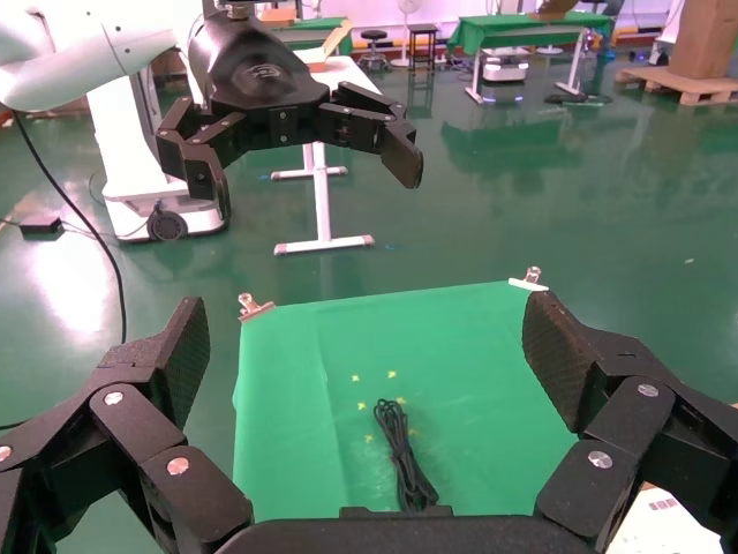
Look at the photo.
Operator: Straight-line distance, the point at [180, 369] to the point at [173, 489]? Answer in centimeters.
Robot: Just about 4.7 cm.
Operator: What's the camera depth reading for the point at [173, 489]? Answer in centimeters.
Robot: About 7.5 cm.
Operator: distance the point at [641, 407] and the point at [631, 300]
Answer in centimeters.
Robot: It's about 117.9 cm.
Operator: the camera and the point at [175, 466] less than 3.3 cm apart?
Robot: no
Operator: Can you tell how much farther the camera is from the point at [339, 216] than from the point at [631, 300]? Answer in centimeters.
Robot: by 43.1 cm
